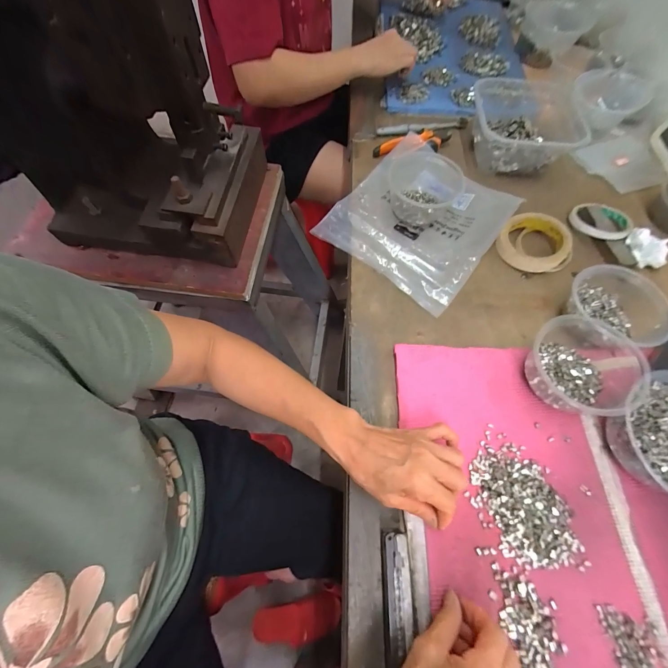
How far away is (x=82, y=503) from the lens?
21.1 centimetres

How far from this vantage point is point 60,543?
19.7 centimetres

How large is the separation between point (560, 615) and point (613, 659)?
0.052 m

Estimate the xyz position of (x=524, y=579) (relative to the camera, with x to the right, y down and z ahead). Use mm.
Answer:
(187, 241, 303)

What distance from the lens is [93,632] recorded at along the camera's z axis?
0.218 meters

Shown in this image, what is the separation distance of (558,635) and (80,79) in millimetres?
720

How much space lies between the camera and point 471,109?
1.994 feet

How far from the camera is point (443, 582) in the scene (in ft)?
0.988

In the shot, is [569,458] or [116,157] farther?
[116,157]

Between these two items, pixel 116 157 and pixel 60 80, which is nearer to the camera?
pixel 60 80

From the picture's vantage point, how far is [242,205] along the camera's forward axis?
0.530 meters

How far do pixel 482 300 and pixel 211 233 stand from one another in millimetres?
399

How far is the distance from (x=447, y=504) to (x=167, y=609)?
0.346m

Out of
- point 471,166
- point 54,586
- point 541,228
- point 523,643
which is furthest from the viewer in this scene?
point 471,166

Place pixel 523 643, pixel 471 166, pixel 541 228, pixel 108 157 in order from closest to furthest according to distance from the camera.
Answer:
1. pixel 523 643
2. pixel 108 157
3. pixel 541 228
4. pixel 471 166

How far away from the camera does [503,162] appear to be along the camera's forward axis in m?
0.543

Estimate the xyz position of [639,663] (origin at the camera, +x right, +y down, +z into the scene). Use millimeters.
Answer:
(274, 296, 277)

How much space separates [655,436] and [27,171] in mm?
830

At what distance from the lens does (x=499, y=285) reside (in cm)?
45.6

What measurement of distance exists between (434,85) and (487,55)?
166mm

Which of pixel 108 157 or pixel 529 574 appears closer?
pixel 529 574

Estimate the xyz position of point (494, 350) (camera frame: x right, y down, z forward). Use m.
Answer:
(0.210, 0.022, 0.405)

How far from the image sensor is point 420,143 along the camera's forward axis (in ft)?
1.788
